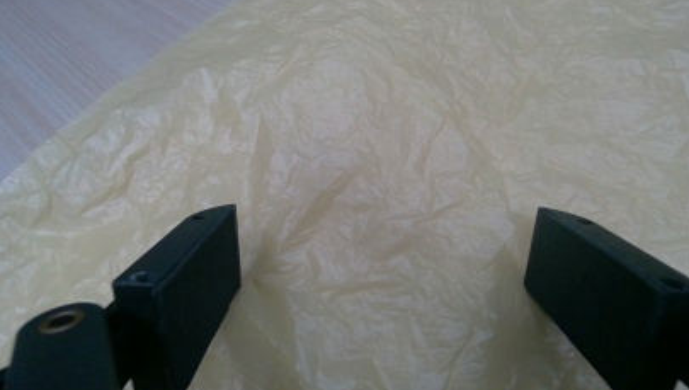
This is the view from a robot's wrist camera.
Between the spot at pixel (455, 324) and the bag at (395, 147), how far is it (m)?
0.057m.
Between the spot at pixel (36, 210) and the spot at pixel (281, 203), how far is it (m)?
0.074m.
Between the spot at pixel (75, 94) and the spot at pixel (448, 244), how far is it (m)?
0.141m.
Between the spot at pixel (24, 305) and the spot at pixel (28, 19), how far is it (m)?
0.129m.
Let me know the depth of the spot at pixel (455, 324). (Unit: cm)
9.7cm.
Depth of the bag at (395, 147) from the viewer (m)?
0.122m.
